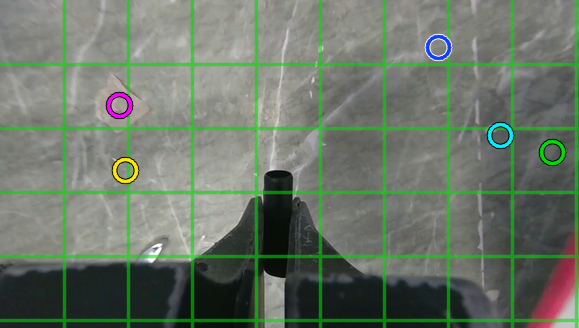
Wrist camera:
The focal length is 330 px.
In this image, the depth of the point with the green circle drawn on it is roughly 218 millimeters.
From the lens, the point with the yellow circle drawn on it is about 236 millimeters away.
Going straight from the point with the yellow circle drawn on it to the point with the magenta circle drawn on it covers 45 millimeters.
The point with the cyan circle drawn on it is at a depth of 219 millimeters.
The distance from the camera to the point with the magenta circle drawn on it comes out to 228 millimeters.
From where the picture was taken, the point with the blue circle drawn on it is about 212 millimeters away.
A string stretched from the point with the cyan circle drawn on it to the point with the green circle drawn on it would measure 39 millimeters.
